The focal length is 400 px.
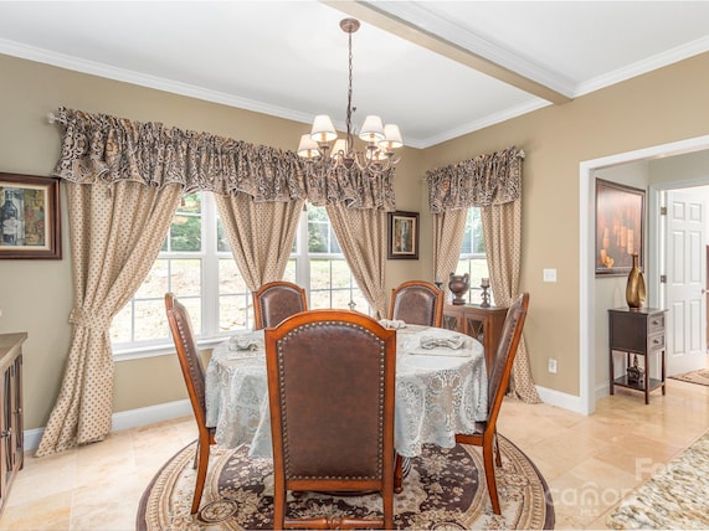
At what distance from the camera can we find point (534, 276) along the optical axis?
375cm

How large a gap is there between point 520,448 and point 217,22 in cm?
343

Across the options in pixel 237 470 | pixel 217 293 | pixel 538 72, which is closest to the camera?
pixel 237 470

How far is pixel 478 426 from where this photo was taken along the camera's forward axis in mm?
2067

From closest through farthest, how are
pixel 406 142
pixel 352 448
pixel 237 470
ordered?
1. pixel 352 448
2. pixel 237 470
3. pixel 406 142

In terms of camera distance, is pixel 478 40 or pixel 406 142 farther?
pixel 406 142

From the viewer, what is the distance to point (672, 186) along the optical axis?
13.6 feet

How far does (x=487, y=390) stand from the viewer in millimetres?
2111

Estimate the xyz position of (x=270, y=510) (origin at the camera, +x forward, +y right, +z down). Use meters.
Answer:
(2.13, -0.44, 1.29)

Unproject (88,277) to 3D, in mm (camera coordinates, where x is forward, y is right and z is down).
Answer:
(3008, -1945, 86)

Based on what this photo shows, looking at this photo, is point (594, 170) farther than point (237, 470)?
Yes

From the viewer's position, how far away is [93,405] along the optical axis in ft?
9.69

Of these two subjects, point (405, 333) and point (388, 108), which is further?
point (388, 108)

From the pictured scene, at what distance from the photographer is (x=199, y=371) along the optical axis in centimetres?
217

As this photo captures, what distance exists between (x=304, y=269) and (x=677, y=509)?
3721 mm

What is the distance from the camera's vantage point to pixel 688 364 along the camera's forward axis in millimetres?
4461

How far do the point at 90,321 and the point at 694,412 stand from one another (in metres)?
4.91

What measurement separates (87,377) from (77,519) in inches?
43.8

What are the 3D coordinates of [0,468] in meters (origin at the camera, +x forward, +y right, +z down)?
(2.08, -1.78, 1.02)

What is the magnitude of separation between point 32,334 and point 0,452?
3.37 feet

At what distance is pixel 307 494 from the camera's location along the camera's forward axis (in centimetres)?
224

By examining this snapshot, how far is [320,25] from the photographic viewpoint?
252 cm

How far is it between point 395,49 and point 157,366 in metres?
3.07
